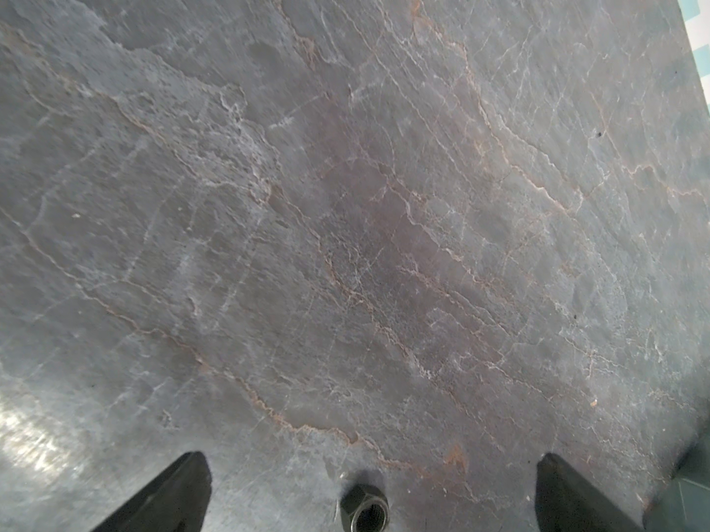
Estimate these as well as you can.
1. vertical distance from gripper axis to the black nut (tool frame)? Answer in centimetres. Return JSON. Use signs: + is up.
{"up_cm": -6.6}
2. From this vantage point, how far off is the black nut? Answer in centimetres. Return JSON.
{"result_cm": 15.2}
3. How far sideways must you move the gripper to be aligned with the black nut? Answer in centimetres. Return JSON. Positive means right.
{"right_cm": -0.1}
